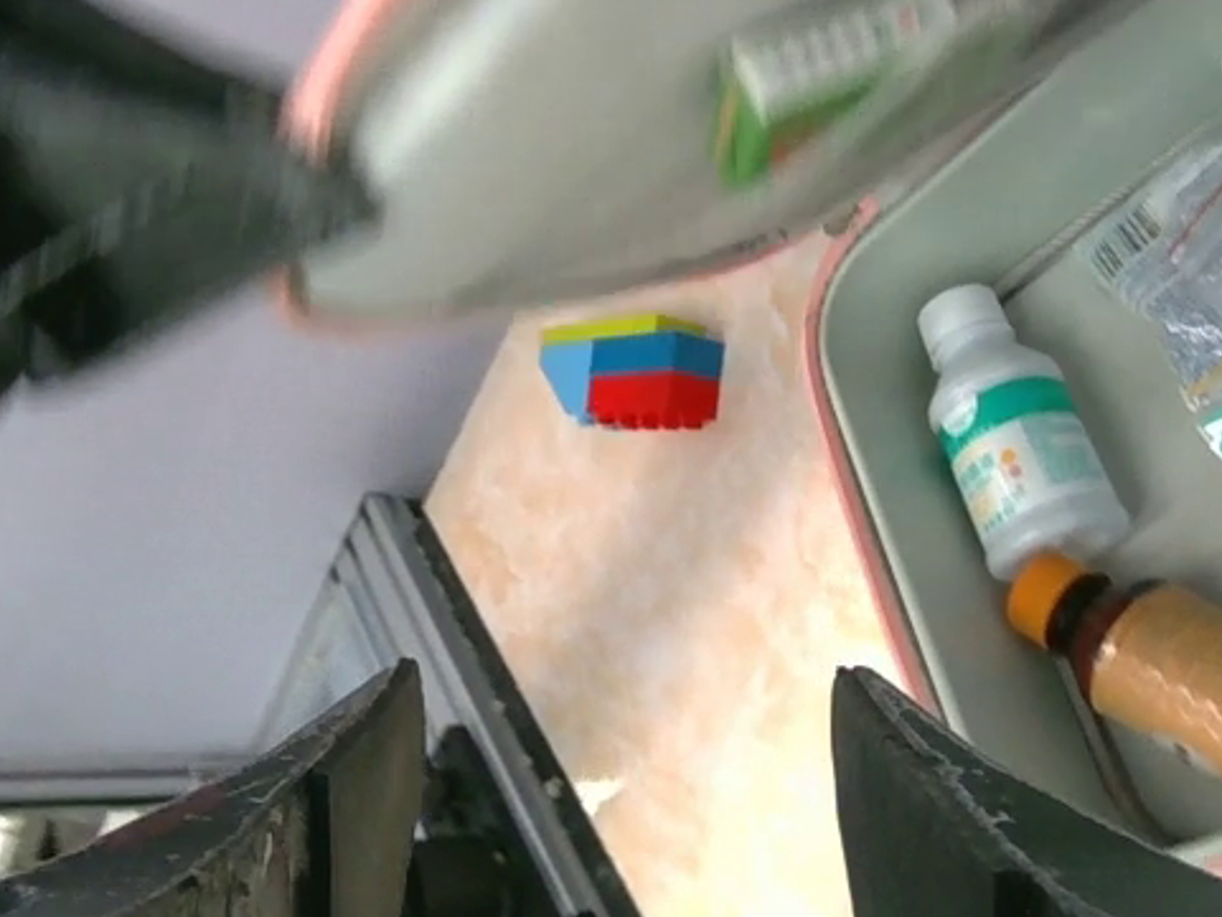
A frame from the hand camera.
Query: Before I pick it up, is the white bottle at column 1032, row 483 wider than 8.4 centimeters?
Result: No
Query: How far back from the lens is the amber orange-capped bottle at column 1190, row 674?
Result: Along the camera's viewing axis, the amber orange-capped bottle at column 1190, row 674 is 29.8 centimeters out.
